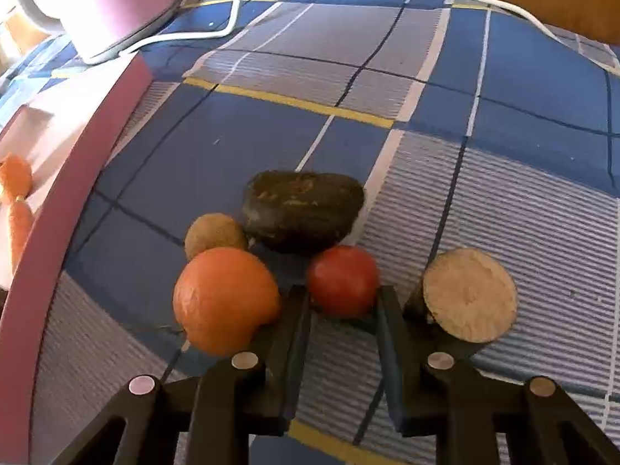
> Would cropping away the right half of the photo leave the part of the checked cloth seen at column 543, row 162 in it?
No.
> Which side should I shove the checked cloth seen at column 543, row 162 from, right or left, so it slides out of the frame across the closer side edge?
Left.
